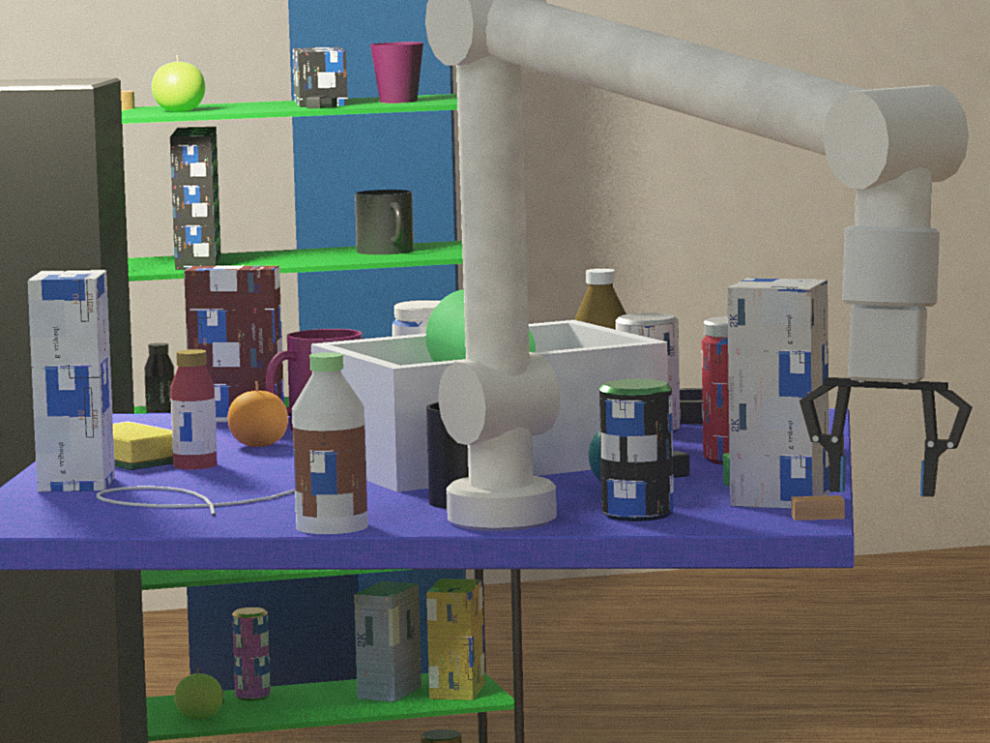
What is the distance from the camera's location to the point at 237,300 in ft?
11.598

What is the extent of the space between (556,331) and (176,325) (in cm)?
320.9

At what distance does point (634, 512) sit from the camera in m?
2.951

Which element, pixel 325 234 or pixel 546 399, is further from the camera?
pixel 325 234

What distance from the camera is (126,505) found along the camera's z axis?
309.1 cm

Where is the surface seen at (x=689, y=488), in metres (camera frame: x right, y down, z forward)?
(0.186, 0.112, 3.111)

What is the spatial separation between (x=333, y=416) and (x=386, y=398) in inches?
8.57

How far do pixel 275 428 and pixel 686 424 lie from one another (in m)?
0.444

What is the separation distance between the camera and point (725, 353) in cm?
320.2

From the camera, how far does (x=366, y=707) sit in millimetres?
4856

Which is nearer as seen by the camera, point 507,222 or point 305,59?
point 507,222

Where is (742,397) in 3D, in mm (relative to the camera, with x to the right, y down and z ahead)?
(229, 24, 2995)

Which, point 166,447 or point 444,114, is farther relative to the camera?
point 444,114

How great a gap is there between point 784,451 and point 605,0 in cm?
375.5

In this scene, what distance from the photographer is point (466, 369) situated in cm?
292.1

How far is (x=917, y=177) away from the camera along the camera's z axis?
249.7 cm

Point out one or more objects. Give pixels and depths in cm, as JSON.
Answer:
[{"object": "bottle", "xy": [193, 412], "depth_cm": 326.6}]

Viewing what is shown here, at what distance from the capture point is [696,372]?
681.3 cm
